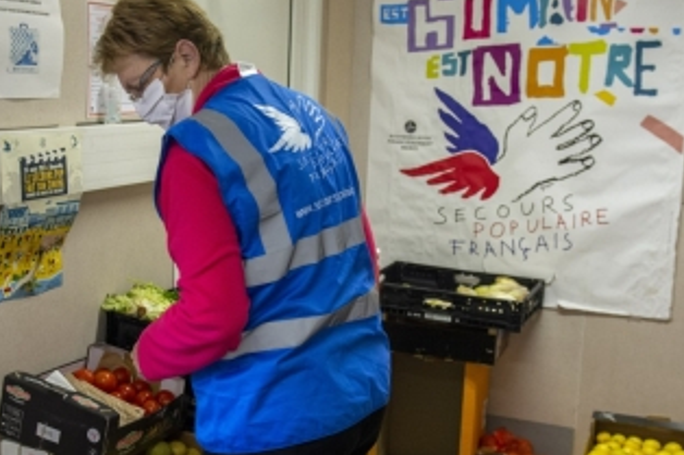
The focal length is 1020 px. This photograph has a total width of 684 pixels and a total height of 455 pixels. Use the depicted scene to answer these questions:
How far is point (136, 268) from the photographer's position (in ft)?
10.4

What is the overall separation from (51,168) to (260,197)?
96 centimetres

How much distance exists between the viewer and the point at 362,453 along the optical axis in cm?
221

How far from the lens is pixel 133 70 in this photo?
81.7 inches

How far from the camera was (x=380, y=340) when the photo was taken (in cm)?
216

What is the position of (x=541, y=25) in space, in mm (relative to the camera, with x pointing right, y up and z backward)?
(763, 777, -4032)

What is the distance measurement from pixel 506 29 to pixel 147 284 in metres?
1.80

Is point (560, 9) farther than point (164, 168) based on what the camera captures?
Yes

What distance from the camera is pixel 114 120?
3005 mm

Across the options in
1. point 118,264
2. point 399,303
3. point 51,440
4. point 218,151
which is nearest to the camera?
point 218,151

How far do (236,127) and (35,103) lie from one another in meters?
1.00

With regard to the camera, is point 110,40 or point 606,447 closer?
point 110,40

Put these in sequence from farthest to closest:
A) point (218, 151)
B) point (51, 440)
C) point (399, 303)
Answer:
1. point (399, 303)
2. point (51, 440)
3. point (218, 151)

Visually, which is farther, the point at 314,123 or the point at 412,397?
the point at 412,397

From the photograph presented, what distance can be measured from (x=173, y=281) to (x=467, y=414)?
124 cm

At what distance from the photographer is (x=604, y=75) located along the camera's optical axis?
399 centimetres

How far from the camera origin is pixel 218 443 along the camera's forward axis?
6.40 ft

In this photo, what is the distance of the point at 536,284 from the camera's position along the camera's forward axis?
4045 mm

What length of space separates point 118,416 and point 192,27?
95 cm

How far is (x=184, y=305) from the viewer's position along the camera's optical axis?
188 centimetres

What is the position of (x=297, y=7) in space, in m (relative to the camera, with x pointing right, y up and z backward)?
(-0.18, 0.88, -4.17)

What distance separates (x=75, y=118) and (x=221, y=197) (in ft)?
3.77

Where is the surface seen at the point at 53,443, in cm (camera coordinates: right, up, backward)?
(-71, -53, -247)
